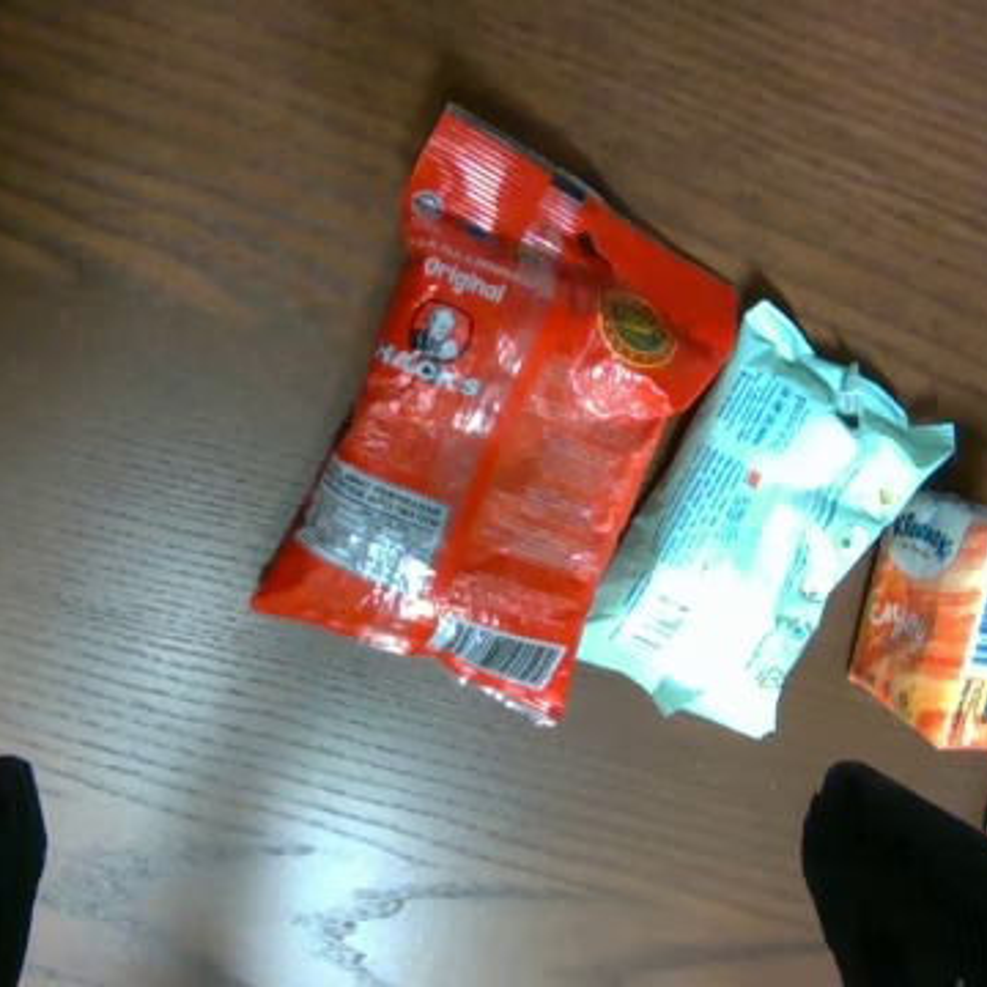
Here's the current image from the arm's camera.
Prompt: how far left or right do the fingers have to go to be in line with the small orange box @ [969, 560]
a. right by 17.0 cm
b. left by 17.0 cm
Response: a.

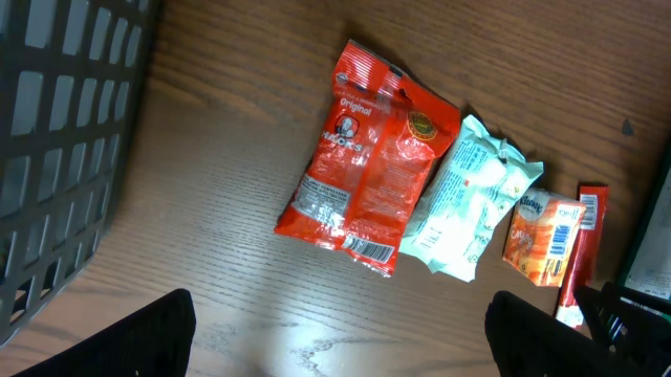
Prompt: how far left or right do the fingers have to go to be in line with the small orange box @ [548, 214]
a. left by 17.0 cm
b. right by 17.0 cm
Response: b.

